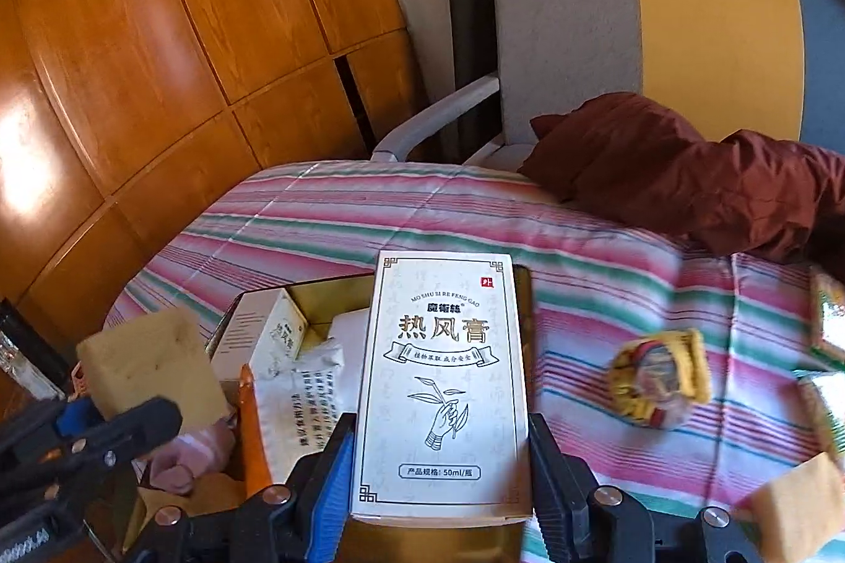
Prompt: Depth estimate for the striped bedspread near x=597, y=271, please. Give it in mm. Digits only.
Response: 300

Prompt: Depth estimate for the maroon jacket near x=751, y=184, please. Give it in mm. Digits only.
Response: 208

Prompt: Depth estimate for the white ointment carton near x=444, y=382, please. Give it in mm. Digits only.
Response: 114

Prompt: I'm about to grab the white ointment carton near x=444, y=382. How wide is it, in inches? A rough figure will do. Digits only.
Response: 2

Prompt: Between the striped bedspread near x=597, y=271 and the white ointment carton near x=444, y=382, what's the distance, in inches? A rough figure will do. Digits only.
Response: 9

